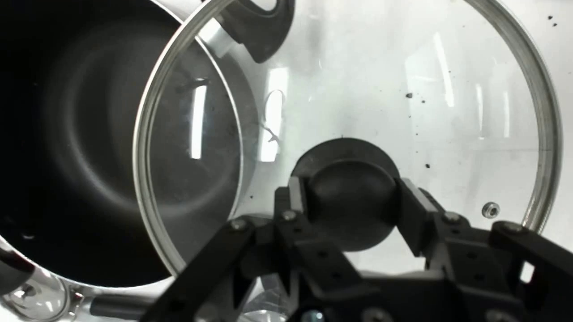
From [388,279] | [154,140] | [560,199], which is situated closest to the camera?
[388,279]

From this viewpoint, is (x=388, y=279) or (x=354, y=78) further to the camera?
(x=354, y=78)

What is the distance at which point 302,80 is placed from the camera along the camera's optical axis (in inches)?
12.79

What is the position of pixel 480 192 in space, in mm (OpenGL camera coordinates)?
(197, -30, -335)

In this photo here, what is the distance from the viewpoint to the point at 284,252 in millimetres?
113

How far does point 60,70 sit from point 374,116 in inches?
12.98

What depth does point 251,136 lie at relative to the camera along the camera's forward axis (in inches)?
13.57

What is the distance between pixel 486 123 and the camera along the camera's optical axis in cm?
31.5

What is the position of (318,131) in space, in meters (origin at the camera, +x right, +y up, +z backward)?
(0.032, 0.031, -0.337)

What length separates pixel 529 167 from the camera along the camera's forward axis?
323 millimetres

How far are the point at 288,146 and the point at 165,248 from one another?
0.170m

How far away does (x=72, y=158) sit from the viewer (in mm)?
368

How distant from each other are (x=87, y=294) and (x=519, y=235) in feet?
1.524

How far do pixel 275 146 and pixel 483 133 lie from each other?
0.670 ft

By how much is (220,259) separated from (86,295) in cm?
41.0

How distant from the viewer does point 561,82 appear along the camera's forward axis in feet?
0.980

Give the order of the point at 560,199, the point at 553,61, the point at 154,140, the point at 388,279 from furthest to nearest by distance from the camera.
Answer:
the point at 560,199, the point at 553,61, the point at 154,140, the point at 388,279

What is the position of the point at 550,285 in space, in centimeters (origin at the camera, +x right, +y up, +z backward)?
(8.2, -3.8, -10.2)

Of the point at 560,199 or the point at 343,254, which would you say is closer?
the point at 343,254

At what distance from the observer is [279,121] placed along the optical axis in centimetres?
33.8

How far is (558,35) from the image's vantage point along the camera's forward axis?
0.948 feet

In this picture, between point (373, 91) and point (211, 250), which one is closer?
point (211, 250)

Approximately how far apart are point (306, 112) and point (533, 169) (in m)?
0.230
